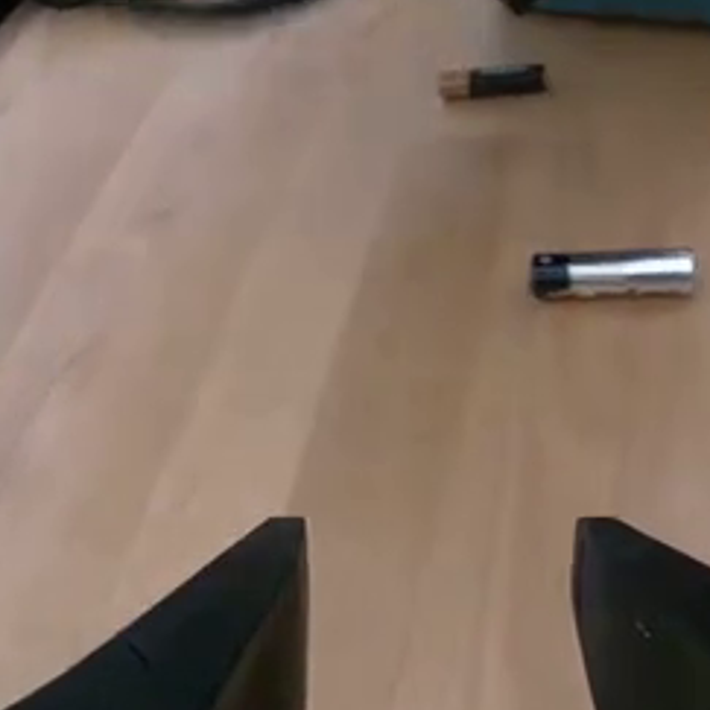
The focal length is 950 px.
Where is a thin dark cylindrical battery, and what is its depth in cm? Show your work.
Pixel: (617, 273)
Opposite edges: (529, 277), (696, 270)
Size in pixels = sqrt((696 - 529)^2 + (277 - 270)^2) = 167 px
Real size ≈ 4.9 cm
Distance from the camera = focal length * real size / size in pixels = 950 * 4.9 / 167 = 27.9 cm
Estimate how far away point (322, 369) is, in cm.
31.2
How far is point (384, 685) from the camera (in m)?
0.236
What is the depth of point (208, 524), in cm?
28.5
